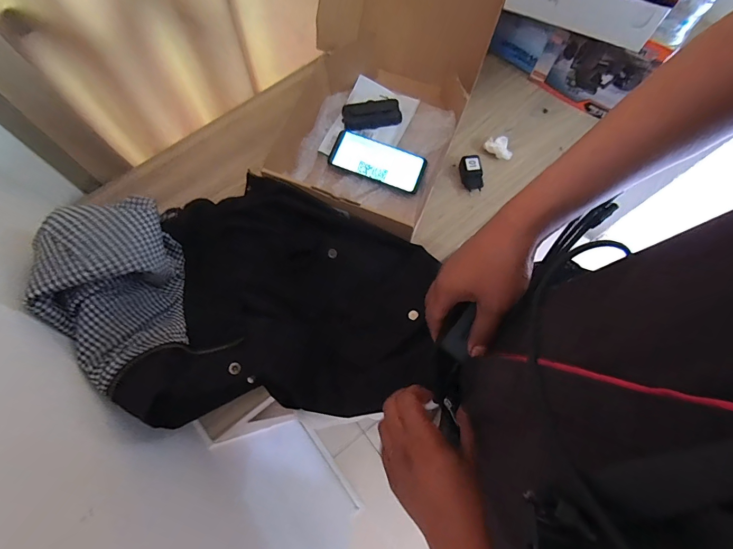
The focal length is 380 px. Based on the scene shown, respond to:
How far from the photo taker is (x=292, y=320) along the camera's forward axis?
0.544 meters

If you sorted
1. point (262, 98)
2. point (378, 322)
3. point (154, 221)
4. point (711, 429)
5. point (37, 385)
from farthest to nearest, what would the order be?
point (262, 98) → point (378, 322) → point (154, 221) → point (37, 385) → point (711, 429)

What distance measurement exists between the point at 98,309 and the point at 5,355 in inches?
3.70

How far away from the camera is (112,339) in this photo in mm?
422

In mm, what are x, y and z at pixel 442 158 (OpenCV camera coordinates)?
(138, -213, 686)

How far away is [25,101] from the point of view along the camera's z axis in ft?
1.702

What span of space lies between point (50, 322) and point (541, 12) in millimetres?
773

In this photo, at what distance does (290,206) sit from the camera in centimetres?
58.5

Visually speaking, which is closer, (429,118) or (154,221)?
(154,221)

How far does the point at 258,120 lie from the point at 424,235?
38.4 cm

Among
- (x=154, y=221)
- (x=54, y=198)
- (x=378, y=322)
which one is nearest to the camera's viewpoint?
(x=154, y=221)

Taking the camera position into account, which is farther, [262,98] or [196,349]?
[262,98]

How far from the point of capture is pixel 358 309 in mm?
556

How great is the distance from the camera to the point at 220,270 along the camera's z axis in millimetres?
561

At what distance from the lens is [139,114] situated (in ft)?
2.281

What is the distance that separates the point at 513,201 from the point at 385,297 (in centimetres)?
27.8

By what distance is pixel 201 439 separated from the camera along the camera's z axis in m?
0.540

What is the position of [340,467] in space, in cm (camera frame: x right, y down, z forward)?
(-8.3, 60.9, 118.5)

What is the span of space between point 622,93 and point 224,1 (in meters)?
0.685

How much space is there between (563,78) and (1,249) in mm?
898

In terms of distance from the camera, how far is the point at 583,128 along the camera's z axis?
700mm

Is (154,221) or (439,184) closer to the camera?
(154,221)

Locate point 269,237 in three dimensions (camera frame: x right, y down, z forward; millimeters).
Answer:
(-151, -57, 587)
